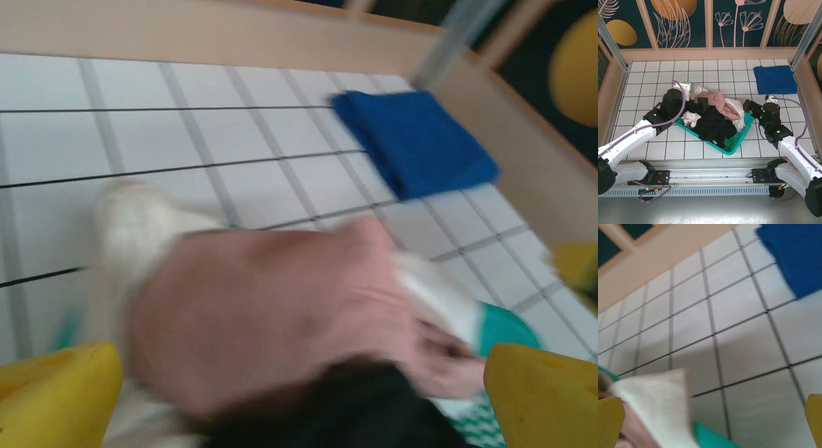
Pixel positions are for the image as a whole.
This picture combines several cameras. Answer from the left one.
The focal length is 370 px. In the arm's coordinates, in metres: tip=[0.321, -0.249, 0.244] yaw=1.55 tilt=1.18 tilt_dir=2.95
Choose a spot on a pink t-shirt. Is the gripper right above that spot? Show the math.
Pink t-shirt: pixel (280, 316)
Spot straight below the gripper: (211, 437)
Gap right in the picture ≈ 0.019 m
Gap up in the picture ≈ 0.047 m
Picture right, in the arm's axes = (cos(yaw), sin(yaw)) = (cos(1.55), sin(1.55)) = (0.021, 1.000)
Picture up, in the arm's axes = (-sin(yaw), cos(yaw)) = (-1.000, 0.021)
Move = gap right · picture right + gap up · picture up = 0.019 · (0.021, 1.000) + 0.047 · (-1.000, 0.021) = (-0.047, 0.020) m
New position = tip + move = (0.321, -0.249) + (-0.047, 0.020) = (0.274, -0.229) m
Distance to move = √((-0.047)² + 0.020²) = 0.051 m
Lined up (within 0.02 m)? 0.051 ≥ 0.02, so no
